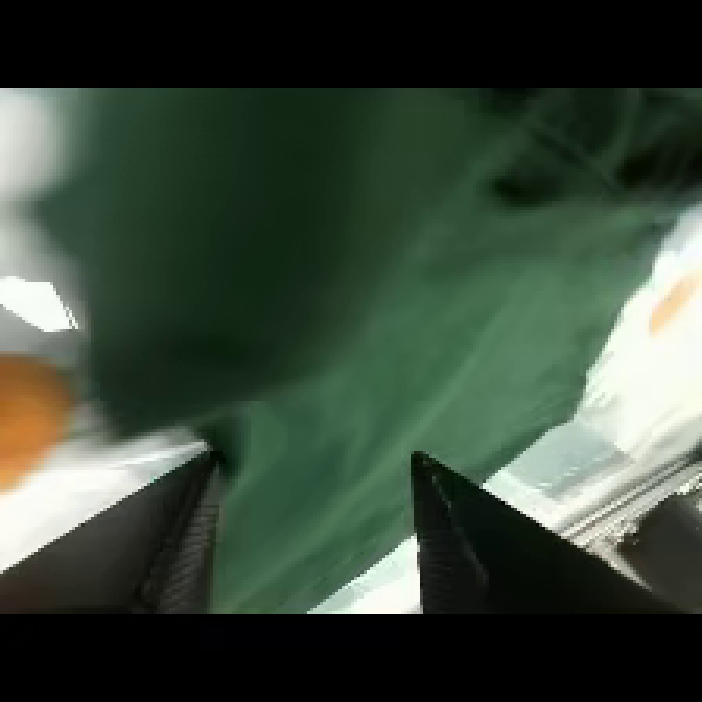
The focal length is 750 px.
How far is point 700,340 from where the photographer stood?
0.333 metres
